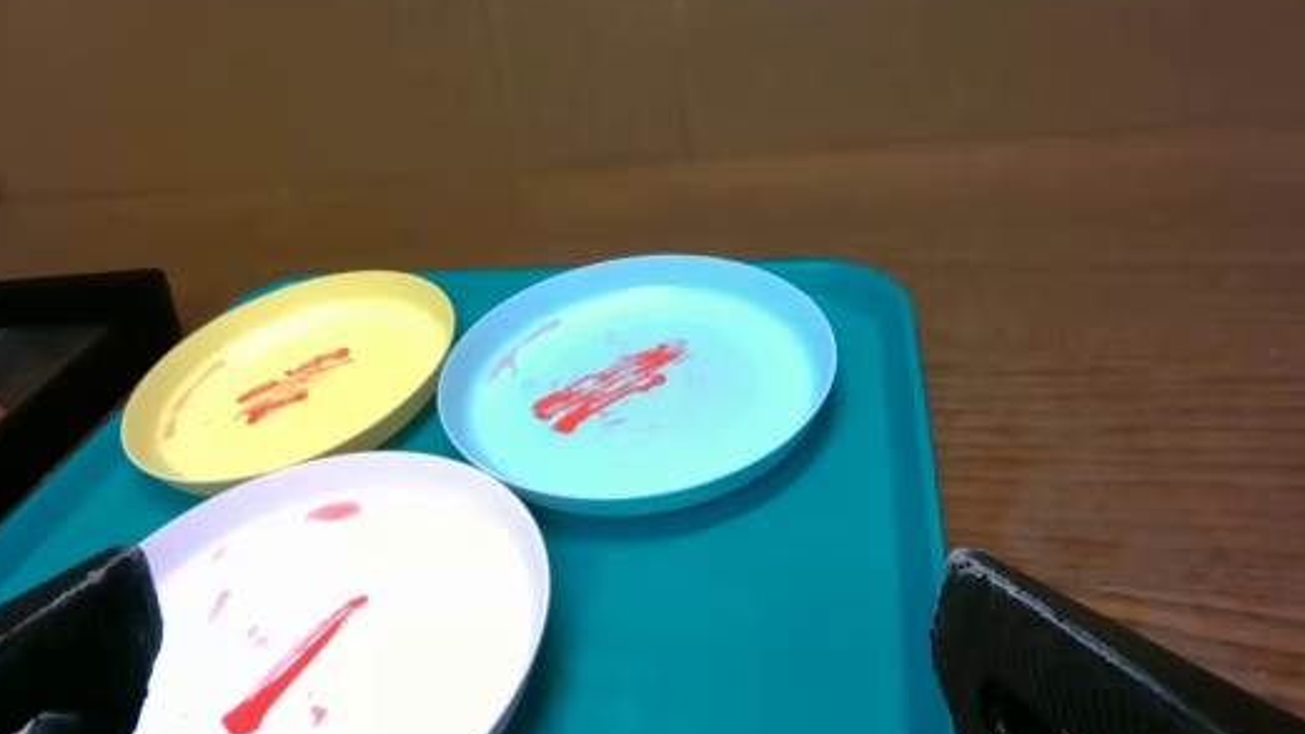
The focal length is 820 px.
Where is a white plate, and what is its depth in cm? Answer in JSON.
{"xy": [351, 577], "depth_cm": 32.3}
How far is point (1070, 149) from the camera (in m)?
0.52
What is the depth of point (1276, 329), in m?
0.34
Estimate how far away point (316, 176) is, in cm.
77.4
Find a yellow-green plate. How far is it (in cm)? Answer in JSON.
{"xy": [289, 387], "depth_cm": 46.3}
